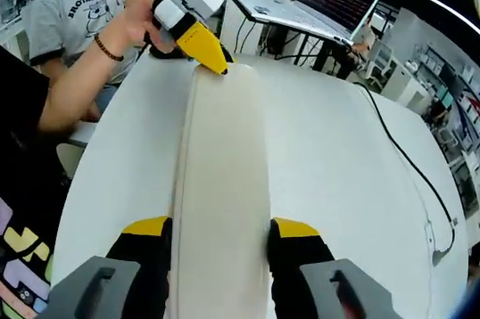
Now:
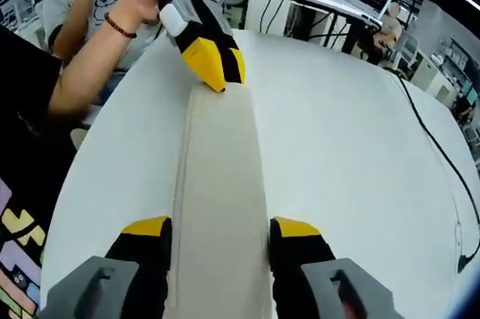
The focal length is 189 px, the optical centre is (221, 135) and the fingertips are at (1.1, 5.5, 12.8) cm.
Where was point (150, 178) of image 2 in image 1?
[147, 189]
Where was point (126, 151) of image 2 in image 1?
[123, 166]
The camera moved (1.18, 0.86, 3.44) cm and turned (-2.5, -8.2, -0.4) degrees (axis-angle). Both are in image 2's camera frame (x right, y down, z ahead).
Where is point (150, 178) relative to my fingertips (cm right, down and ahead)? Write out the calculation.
In image 1: (147, 189)
Lens distortion: small
Corrected for the turn = (147, 189) rotated by (2.5, 8.2, 0.4) degrees = (177, 178)
Shift in x = 177 - 150 = 27 px
Pixels from centre = 177 - 221 = -44 px
Depth = (focal length * move right - pixels from centre * move ahead) / shift = (189 * 1.18 - (-44) * 3.44) / 27 = (223.02 - (-151.36)) / 27 = 374.38 / 27 = 13.9 cm
Right of the camera: about -5.6 cm
Down from the camera: about 3.4 cm
From the fingertips = (right, down, depth) - fingertips = (-5.6, 3.4, 13.9) - (1.1, 5.5, 12.8) = (-6.7, -2.1, 1.1) cm
If I closed now, would that point be between the fingertips? no
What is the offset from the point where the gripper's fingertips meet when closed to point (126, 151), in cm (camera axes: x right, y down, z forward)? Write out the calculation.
In image 1: (123, 166)
Lens distortion: noticeable, but triangulation still works here
Corrected for the turn = (123, 166) rotated by (2.5, 8.2, 0.4) degrees = (155, 155)
Shift in x = 155 - 126 = 29 px
Pixels from centre = 155 - 221 = -66 px
Depth = (focal length * move right - pixels from centre * move ahead) / shift = (189 * 1.18 - (-66) * 3.44) / 29 = (223.02 - (-227.04)) / 29 = 450.06 / 29 = 15.5 cm
Right of the camera: about -8.6 cm
Down from the camera: about 1.5 cm
From the fingertips = (right, down, depth) - fingertips = (-8.6, 1.5, 15.5) - (1.1, 5.5, 12.8) = (-9.7, -4.0, 2.7) cm
If I closed now, would that point be between the fingertips? no
